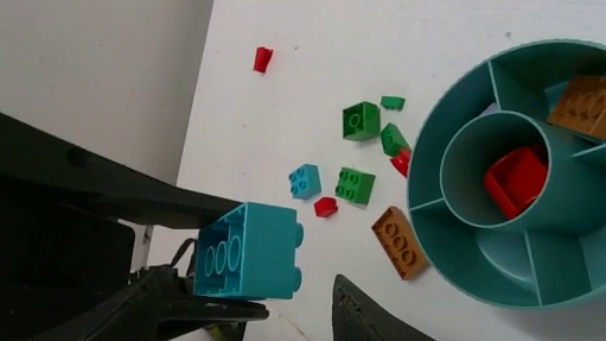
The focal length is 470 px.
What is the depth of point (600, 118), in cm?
24.1
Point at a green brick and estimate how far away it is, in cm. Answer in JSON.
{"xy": [363, 115], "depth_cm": 47.5}
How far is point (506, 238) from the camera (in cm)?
33.1
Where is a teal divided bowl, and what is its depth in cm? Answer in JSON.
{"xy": [553, 257], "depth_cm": 26.3}
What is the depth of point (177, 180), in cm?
89.2
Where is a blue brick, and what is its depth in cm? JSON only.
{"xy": [247, 251], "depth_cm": 15.5}
